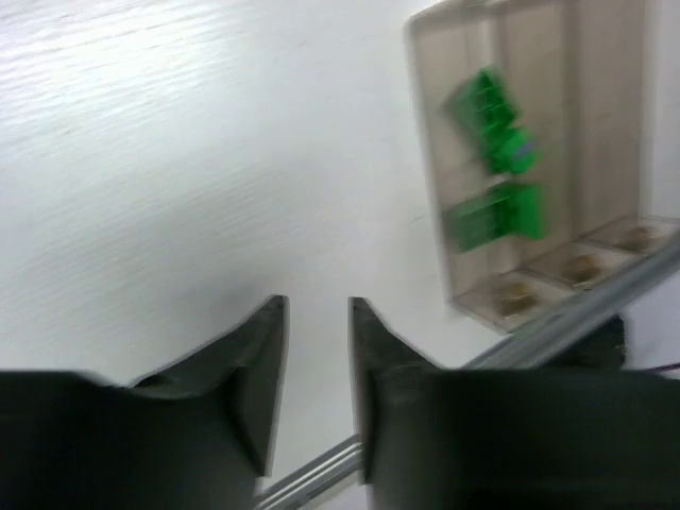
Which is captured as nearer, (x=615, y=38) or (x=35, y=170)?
(x=35, y=170)

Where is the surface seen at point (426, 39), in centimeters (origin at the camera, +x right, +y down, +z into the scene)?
(6.6, -15.3, 29.0)

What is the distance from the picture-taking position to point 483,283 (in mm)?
368

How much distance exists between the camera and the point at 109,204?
23.7cm

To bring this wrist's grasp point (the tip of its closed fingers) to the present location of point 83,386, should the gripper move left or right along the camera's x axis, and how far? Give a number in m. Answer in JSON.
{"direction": "left", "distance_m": 0.016}

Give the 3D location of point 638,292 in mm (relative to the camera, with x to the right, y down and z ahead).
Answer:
(349, 38, 471)

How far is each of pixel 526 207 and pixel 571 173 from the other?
0.10 metres

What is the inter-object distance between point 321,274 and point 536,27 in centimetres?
25.7

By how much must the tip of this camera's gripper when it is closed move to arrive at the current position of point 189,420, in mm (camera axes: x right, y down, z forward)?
(-12, 3, -98)

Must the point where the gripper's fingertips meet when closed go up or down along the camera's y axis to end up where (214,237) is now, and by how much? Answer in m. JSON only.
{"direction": "up", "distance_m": 0.031}

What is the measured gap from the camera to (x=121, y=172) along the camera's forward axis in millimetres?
235

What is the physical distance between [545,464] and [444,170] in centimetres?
31.4

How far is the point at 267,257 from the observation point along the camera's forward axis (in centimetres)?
28.3

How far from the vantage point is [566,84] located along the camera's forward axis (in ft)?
1.16

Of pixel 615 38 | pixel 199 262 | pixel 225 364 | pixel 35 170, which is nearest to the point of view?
pixel 225 364

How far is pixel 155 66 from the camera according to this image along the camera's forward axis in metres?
0.23

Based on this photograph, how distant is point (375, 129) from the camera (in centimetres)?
29.2

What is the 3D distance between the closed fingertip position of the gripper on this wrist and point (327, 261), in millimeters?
154

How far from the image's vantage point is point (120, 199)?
0.24 m

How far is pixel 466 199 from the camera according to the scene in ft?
1.11

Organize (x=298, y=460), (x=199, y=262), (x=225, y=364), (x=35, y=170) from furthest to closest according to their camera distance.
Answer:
(x=298, y=460) > (x=199, y=262) > (x=35, y=170) > (x=225, y=364)

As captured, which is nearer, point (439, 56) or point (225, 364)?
point (225, 364)

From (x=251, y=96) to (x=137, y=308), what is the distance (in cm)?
14.8

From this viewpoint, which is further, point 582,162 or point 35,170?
point 582,162

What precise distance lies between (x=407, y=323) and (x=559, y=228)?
0.584ft

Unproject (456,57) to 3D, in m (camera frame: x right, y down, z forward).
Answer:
(0.091, -0.147, 0.303)

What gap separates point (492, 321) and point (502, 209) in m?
0.09
